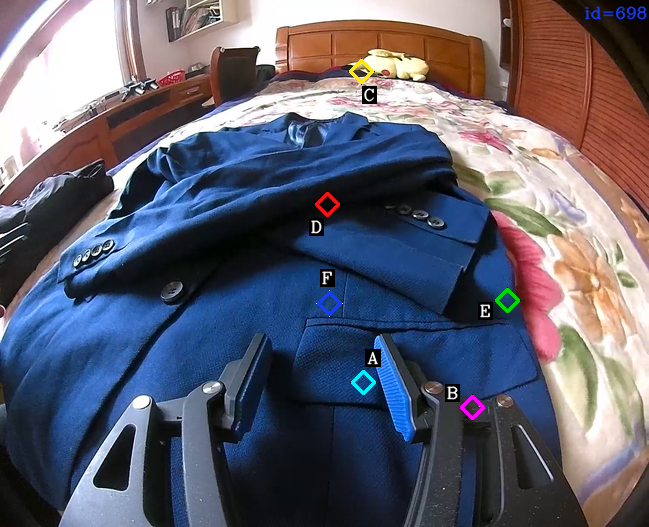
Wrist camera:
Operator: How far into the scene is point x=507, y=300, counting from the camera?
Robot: around 12.3 cm
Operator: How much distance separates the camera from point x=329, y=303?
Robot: around 13.2 cm
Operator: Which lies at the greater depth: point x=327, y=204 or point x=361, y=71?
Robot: point x=361, y=71
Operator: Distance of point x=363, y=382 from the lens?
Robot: around 10.3 cm
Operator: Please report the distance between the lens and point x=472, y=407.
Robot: around 6.4 cm
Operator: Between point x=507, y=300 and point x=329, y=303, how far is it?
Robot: around 11.1 cm
